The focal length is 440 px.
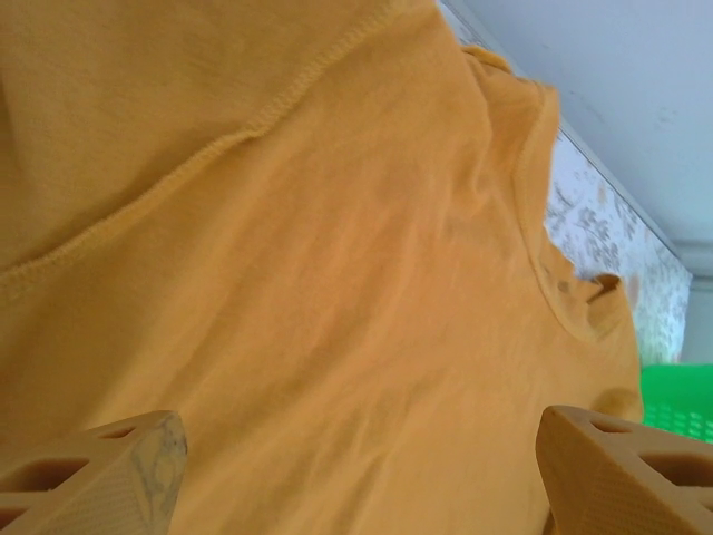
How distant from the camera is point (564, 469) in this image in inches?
3.28

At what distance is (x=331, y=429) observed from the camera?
0.169m

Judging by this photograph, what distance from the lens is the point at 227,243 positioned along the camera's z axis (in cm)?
13.4

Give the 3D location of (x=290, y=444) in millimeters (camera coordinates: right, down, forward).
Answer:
(-22, 63, 156)

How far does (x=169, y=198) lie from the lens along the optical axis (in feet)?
0.394

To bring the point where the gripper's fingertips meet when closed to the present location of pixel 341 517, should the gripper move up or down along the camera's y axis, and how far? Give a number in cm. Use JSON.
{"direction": "down", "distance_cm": 6.6}

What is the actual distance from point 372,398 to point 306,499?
0.046m

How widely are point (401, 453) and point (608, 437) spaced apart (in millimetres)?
137

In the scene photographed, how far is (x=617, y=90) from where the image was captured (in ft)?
1.007

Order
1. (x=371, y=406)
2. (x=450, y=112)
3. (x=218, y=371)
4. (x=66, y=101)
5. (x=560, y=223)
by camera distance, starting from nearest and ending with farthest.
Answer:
(x=66, y=101) → (x=218, y=371) → (x=371, y=406) → (x=450, y=112) → (x=560, y=223)

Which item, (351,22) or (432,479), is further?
(432,479)

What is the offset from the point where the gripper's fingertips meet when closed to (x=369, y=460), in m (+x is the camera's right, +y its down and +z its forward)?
(0.005, 0.047, 0.091)

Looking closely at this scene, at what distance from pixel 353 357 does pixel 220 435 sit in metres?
0.059

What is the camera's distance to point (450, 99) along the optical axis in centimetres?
20.5

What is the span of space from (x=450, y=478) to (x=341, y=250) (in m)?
0.143

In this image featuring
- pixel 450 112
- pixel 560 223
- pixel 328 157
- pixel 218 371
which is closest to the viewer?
pixel 218 371

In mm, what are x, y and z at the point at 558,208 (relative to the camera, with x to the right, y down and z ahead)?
(141, -40, 297)

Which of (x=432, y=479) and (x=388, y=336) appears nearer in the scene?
(x=388, y=336)

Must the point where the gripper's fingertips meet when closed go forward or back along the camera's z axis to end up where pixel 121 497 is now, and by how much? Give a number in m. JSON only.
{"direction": "back", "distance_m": 0.022}

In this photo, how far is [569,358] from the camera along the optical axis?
0.324 meters

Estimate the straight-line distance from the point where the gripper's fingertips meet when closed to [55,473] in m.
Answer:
0.056

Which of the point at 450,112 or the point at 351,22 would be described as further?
the point at 450,112

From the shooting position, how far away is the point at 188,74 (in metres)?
0.123

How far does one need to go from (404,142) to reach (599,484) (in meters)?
0.145

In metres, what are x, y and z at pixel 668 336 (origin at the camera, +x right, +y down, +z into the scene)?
(0.392, 0.085, 0.537)

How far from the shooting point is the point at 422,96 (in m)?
0.191

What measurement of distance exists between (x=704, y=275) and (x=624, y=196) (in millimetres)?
368
